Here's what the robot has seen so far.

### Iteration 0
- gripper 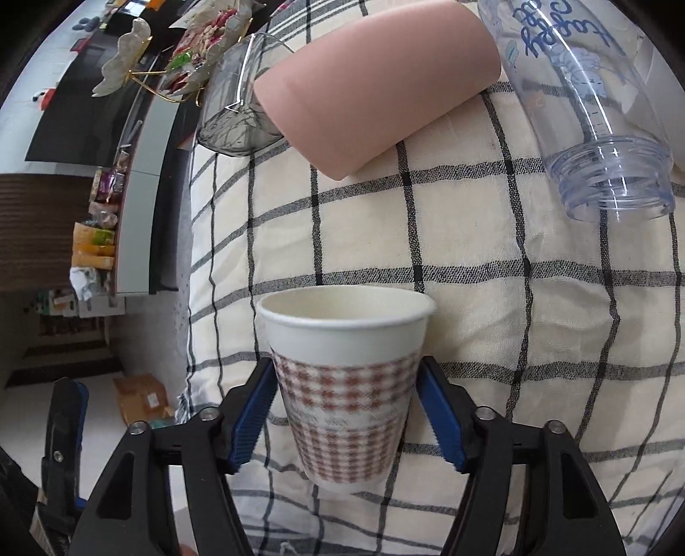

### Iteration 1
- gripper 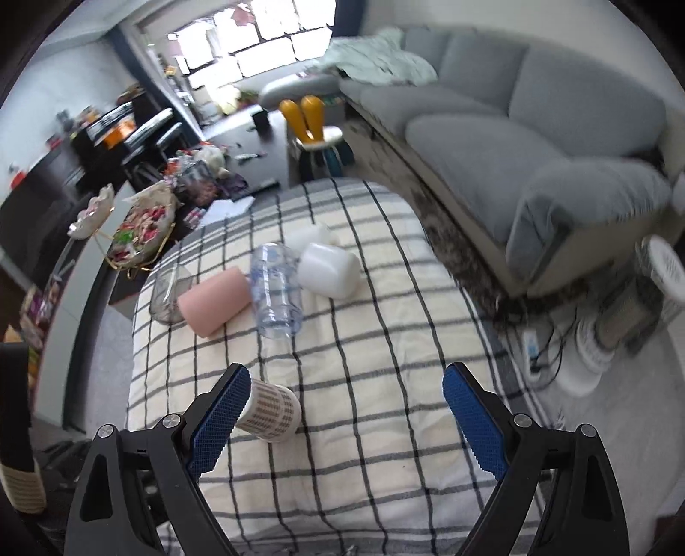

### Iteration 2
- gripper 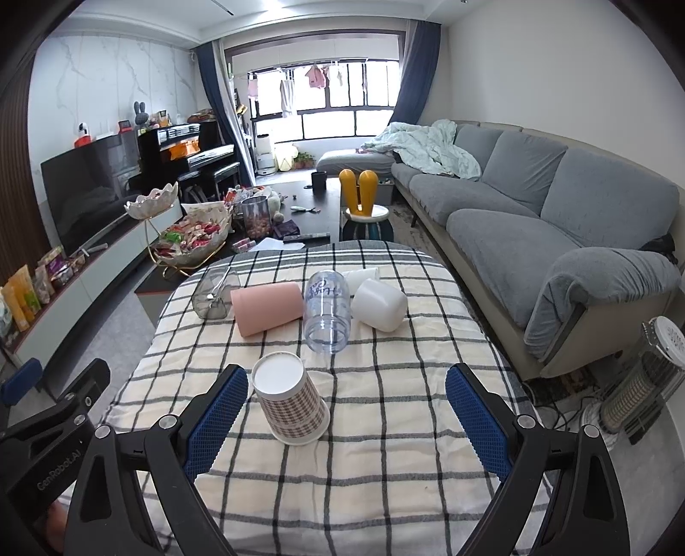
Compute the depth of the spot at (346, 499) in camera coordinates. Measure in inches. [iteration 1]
That's 8.7 inches.
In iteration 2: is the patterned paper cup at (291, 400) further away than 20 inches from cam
no
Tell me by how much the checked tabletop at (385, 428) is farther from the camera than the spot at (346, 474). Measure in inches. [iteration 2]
Around 1.7 inches, I think.
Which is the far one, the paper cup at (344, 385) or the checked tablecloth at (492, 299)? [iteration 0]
The checked tablecloth sits farther back.
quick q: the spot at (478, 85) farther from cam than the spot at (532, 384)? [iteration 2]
yes
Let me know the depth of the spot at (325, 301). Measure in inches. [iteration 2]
The spot at (325, 301) sits about 14.2 inches away.
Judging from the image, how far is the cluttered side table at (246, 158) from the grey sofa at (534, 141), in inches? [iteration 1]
Around 46.2 inches.
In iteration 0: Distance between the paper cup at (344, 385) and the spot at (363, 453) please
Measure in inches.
approx 1.5 inches
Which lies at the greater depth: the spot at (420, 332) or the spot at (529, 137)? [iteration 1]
The spot at (529, 137), by depth.
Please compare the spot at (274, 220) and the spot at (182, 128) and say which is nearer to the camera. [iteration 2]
The closer one is the spot at (274, 220).
